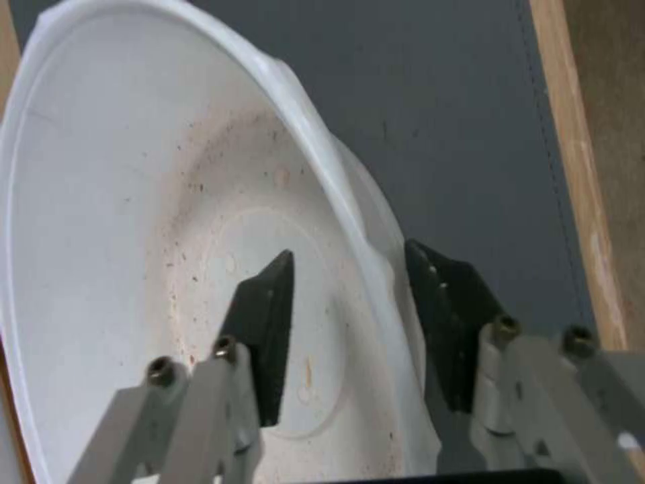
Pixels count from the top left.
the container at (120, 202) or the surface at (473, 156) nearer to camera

The surface at (473, 156) is in front.

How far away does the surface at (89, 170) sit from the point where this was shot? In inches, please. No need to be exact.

It's 7 in away.

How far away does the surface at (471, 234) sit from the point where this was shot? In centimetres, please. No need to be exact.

Roughly 16 cm.

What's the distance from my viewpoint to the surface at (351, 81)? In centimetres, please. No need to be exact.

Around 17 cm.

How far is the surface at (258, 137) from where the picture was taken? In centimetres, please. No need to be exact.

The camera is 18 cm from the surface at (258, 137).

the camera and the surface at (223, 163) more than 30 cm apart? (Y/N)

N.

